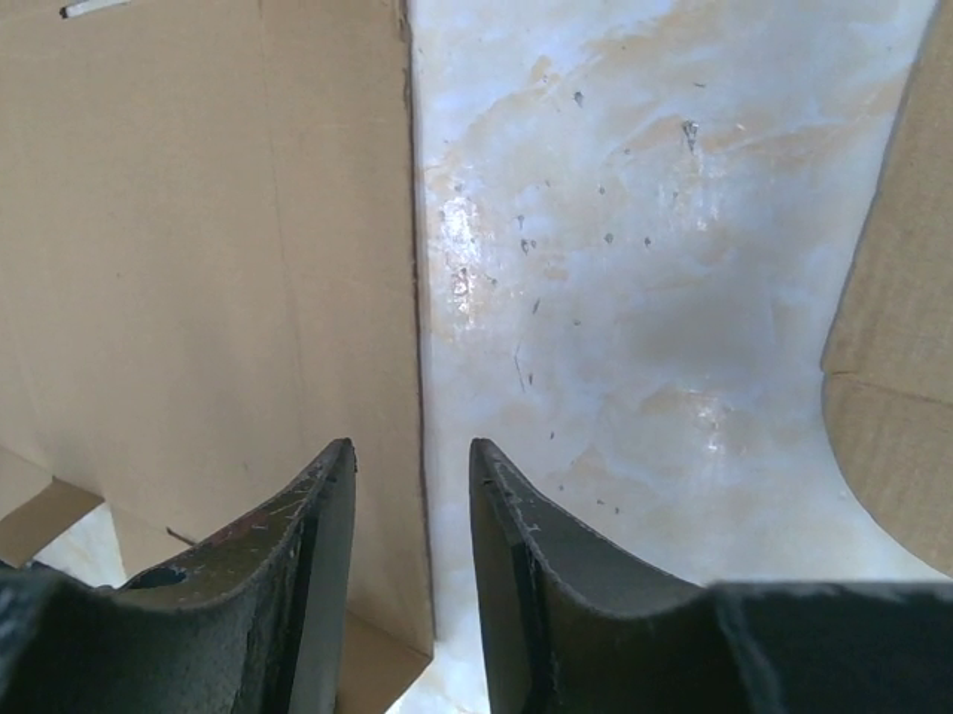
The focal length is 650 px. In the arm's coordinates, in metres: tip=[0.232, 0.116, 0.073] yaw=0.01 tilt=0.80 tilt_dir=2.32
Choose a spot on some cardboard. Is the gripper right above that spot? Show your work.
Cardboard: pixel (943, 341)
Going straight down, the gripper lands at: (530, 378)
Offset right in the picture ≈ 0.096 m
Offset up in the picture ≈ 0.028 m
Picture right, in the arm's axes = (cos(yaw), sin(yaw)) = (cos(0.01), sin(0.01)) = (1.000, 0.010)
Picture up, in the arm's axes = (-sin(yaw), cos(yaw)) = (-0.010, 1.000)
Move = offset right × picture right + offset up × picture up = 0.096 × (1.000, 0.010) + 0.028 × (-0.010, 1.000) = (0.096, 0.029) m
New position = tip + move = (0.232, 0.116) + (0.096, 0.029) = (0.328, 0.145) m
Length of the move = √(0.096² + 0.029²) = 0.100 m
Lined up (within 0.02 m)? 0.100 ≥ 0.02, so no
